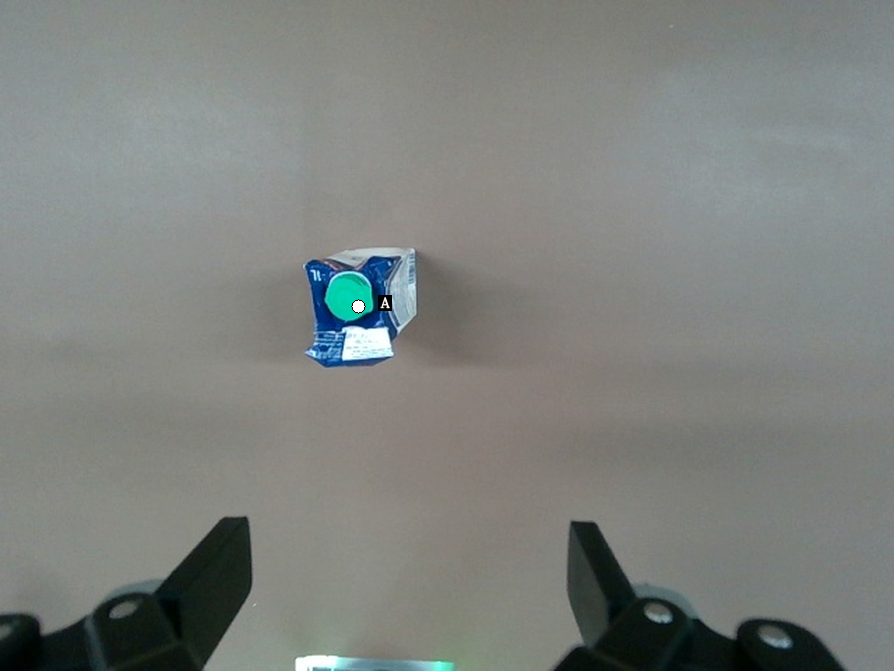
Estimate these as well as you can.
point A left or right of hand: Left.
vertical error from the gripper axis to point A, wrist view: 5.6 centimetres up.
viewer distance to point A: 37.3 centimetres.
